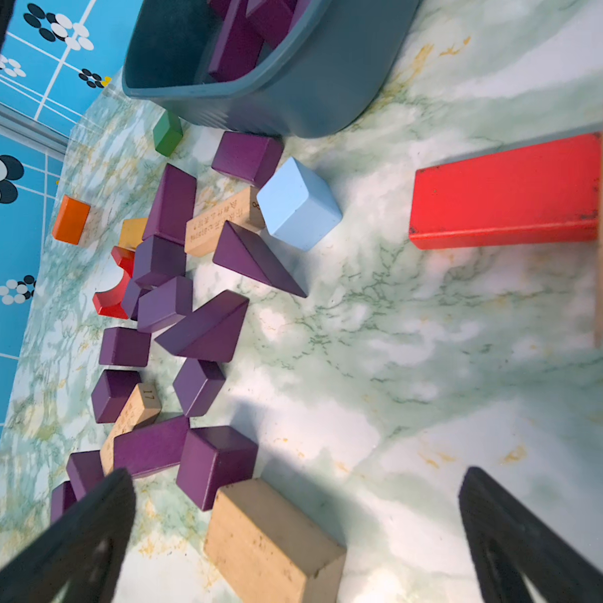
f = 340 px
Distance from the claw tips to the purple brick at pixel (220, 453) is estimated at 85mm.
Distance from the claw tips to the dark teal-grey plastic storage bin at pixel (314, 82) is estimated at 155mm.
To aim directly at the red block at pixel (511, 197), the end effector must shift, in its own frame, up.
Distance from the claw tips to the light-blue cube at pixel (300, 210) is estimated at 115mm.
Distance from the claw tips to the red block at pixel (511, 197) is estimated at 117mm.
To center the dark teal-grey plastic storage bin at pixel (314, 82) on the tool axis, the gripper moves 11mm right and 100mm up.
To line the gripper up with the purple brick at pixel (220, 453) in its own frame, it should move 35mm left and 55mm down.
